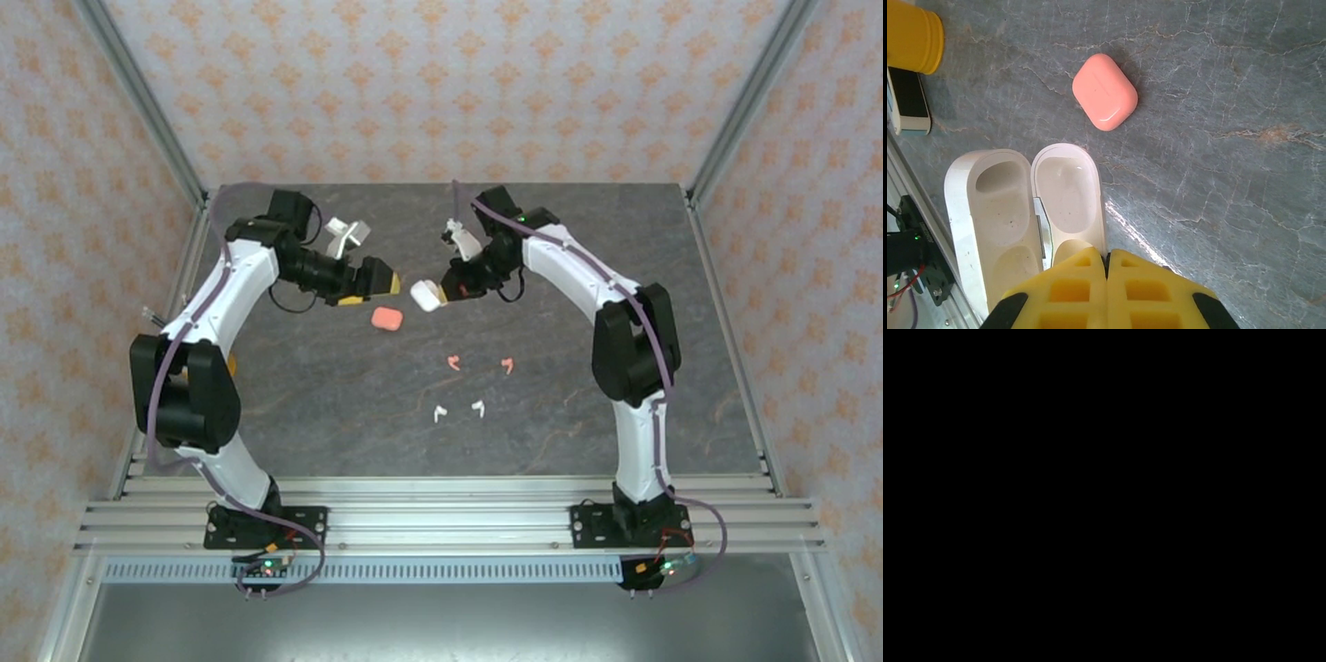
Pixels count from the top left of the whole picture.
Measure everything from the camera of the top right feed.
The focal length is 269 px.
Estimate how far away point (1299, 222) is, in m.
0.159
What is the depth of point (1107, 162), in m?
0.235
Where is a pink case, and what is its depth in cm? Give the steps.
Location: (1105, 91)
Edges: (1083, 66), (1125, 119)
Size in the image = sqrt((1125 - 1083)**2 + (119 - 66)**2) = 68 px
True size ~ 5.7 cm
Distance = focal length * true size / size in the image = 269 * 5.7 / 68 = 22.5 cm
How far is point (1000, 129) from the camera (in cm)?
32.0
